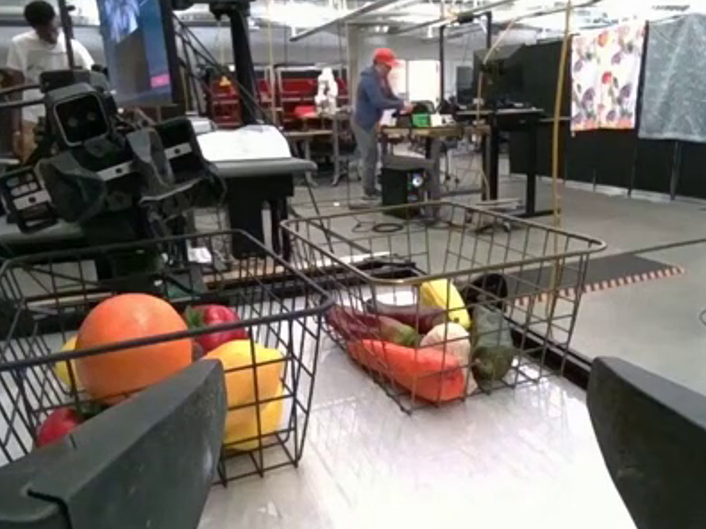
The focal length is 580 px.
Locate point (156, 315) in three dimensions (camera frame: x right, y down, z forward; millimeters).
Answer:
(-127, 33, 376)

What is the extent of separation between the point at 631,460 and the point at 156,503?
73 mm

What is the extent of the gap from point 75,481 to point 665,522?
0.081 m

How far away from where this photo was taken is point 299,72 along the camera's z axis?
20.879 feet

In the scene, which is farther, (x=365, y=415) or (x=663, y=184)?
(x=663, y=184)

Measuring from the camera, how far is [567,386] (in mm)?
508

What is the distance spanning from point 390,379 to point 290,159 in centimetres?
78.8

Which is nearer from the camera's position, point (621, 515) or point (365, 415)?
point (621, 515)

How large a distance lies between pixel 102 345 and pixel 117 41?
43.10 inches

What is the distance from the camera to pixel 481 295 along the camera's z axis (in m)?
0.682

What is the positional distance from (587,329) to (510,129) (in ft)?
9.924

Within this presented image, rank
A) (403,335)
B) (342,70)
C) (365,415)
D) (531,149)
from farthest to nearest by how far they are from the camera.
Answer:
(342,70), (531,149), (403,335), (365,415)

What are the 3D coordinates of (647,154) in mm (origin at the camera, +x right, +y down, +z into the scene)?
(3026, -1124, 6022)

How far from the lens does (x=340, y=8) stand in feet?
20.636

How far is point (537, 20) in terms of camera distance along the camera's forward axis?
6328 mm

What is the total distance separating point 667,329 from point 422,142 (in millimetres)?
3584

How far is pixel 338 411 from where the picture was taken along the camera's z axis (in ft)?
1.585

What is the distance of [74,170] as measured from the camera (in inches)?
21.04

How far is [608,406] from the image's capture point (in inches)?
3.90

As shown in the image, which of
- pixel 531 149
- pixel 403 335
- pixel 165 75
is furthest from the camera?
pixel 531 149

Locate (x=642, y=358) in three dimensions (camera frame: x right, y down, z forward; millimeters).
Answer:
(1257, 408, 2514)

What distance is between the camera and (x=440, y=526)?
0.344 m

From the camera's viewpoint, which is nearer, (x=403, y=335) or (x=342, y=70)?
(x=403, y=335)
